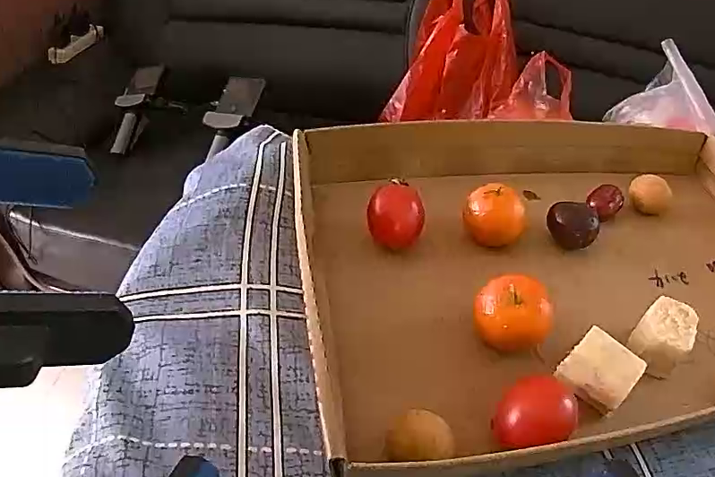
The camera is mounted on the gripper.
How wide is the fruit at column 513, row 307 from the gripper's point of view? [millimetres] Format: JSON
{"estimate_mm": 35}
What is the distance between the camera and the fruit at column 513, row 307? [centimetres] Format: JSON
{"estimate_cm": 23.6}
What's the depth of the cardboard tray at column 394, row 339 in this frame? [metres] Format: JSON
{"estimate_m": 0.256}
